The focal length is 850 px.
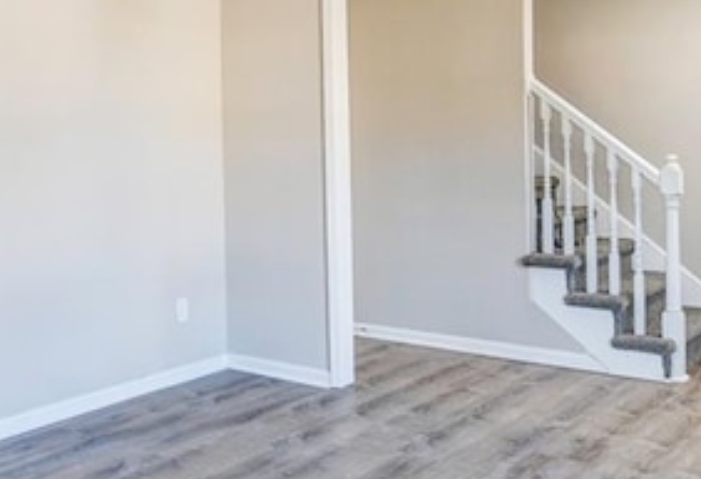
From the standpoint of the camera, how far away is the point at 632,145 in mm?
5374

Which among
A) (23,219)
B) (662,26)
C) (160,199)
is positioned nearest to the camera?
(23,219)

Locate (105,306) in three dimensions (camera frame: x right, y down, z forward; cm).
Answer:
(-117, 31, 402)

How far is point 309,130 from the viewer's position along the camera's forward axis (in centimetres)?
424

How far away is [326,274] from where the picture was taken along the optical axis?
429 cm

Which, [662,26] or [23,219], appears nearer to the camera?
[23,219]

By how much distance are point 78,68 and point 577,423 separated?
272cm

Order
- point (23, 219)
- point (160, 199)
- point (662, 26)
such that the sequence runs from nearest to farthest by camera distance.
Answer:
1. point (23, 219)
2. point (160, 199)
3. point (662, 26)

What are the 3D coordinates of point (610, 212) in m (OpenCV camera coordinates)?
(1.45, -0.17, 4.89)

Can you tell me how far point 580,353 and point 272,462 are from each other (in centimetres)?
204

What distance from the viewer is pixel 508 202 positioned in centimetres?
479

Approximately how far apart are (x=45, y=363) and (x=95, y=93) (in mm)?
1252

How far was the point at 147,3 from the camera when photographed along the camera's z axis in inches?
161

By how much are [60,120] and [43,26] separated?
43cm

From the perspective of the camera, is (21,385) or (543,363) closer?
(21,385)

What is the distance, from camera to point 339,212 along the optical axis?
4251 mm

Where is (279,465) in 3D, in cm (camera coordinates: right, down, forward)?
(-28, 85, 331)

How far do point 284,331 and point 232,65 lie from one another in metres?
1.44

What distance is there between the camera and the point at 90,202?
12.8 ft

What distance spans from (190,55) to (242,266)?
3.82 feet

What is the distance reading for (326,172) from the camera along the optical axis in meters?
4.21

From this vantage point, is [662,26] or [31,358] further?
[662,26]

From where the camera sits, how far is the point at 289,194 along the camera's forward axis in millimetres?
4356
